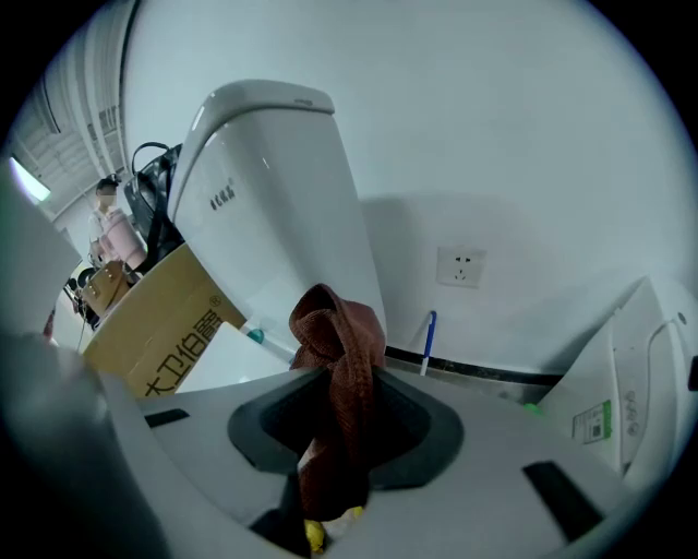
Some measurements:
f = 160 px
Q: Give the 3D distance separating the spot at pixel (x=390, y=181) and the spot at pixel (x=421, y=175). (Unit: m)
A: Approximately 0.047 m.
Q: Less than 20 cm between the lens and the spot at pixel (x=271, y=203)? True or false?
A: True.
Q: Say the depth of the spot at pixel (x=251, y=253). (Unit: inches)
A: I'd say 5.2 in.
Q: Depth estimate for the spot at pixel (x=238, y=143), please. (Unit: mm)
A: I'd say 68 mm.
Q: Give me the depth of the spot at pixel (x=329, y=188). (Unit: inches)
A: Close to 5.2 in.
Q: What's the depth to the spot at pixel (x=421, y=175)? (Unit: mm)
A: I'd say 202 mm.
